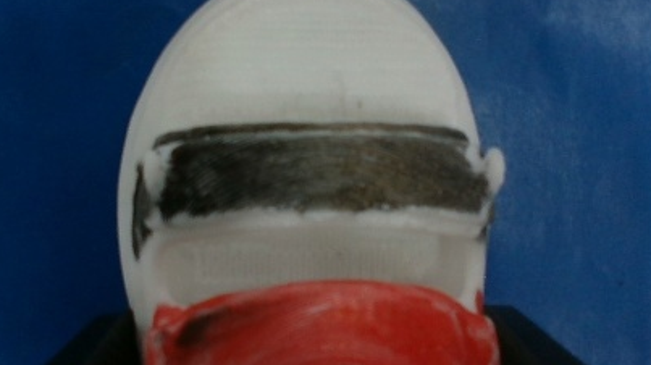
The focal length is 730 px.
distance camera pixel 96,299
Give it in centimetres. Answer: 13.2
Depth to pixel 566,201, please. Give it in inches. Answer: 5.2
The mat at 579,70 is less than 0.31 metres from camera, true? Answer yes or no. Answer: yes
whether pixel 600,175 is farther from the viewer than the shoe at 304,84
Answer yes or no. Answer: yes
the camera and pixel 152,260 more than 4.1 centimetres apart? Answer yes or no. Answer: yes
